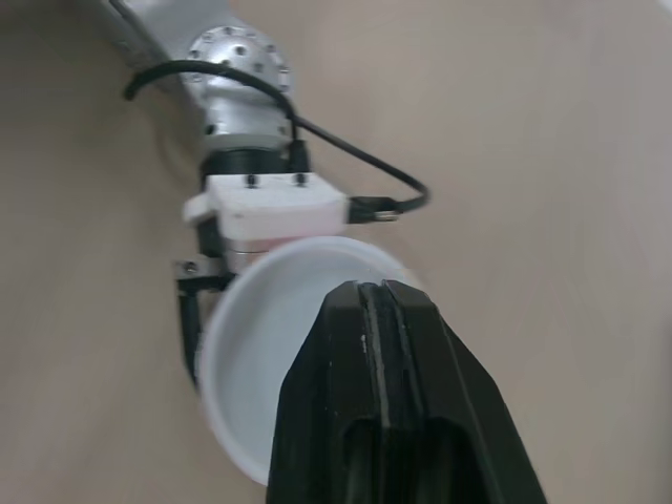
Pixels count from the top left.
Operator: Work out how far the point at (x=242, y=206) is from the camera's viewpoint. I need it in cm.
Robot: approximately 13.8 centimetres
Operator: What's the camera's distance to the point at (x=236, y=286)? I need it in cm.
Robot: approximately 10.9 centimetres
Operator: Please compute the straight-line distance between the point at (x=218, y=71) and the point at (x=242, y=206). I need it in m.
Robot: approximately 0.105 metres
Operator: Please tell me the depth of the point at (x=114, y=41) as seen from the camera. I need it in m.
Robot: approximately 0.245 metres
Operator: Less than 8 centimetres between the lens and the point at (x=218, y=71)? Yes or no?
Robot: no
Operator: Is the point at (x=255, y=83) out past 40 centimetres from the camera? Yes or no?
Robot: no
